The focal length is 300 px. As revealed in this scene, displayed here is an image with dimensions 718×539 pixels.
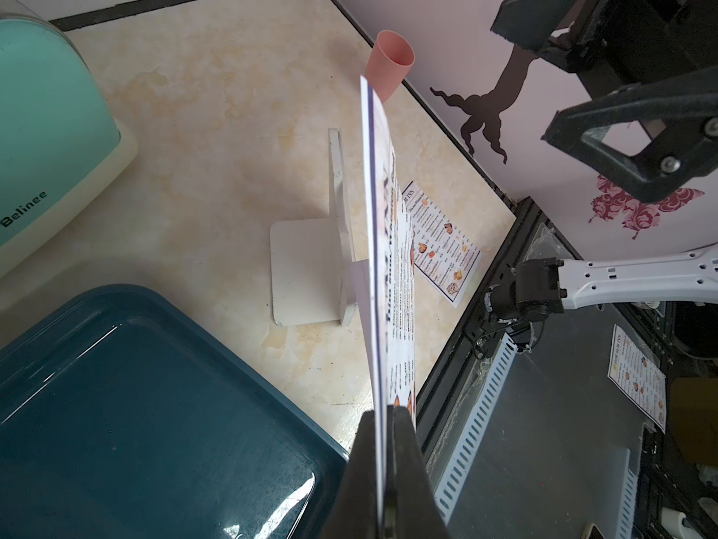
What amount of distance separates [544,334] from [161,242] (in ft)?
2.296

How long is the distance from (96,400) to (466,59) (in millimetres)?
810

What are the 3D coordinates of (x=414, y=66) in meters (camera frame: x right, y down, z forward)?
(0.138, -0.465, 0.711)

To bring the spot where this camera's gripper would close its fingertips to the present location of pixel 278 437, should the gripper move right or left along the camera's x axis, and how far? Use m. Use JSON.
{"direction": "left", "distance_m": 0.105}

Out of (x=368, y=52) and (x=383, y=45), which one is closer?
(x=383, y=45)

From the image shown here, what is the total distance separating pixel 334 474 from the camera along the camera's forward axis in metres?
0.379

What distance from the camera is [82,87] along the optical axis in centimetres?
30.0

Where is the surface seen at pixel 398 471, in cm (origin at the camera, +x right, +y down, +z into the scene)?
(0.9, 4.2, 6.8)

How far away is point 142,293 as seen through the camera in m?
0.322

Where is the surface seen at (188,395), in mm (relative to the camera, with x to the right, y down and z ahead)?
(-195, 136, 369)

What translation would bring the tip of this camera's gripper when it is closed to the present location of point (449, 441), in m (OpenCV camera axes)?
(0.137, 0.206, 0.377)

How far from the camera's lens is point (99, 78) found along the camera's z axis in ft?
1.415

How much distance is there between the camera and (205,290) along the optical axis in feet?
1.344

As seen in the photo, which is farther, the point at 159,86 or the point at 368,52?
the point at 368,52

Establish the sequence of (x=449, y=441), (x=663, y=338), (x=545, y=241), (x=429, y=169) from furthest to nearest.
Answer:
(x=663, y=338) > (x=545, y=241) > (x=429, y=169) > (x=449, y=441)

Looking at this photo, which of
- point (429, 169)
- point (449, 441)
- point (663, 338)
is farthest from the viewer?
point (663, 338)

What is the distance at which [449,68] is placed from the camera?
26.17 inches

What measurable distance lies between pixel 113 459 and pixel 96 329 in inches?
4.94

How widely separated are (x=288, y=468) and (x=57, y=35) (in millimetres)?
462

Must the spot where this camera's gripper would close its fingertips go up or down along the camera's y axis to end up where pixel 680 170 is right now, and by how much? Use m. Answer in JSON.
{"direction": "up", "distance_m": 0.093}

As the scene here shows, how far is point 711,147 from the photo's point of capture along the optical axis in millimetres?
124

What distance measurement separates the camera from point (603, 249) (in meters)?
0.702

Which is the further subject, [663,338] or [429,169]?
[663,338]

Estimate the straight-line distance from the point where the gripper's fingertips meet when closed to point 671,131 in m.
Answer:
0.186

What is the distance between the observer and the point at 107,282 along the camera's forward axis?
1.228 ft

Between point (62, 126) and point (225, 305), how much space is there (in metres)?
0.230

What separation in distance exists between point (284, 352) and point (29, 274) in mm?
283
